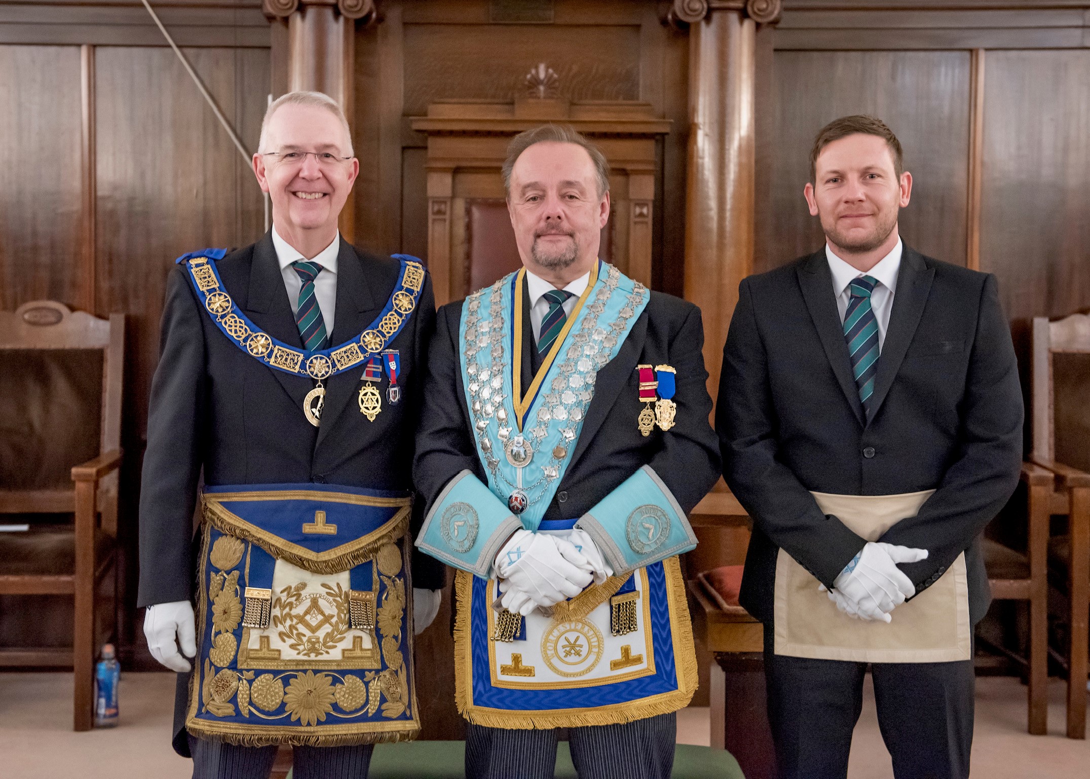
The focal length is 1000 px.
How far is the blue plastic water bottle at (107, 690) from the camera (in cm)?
335.7
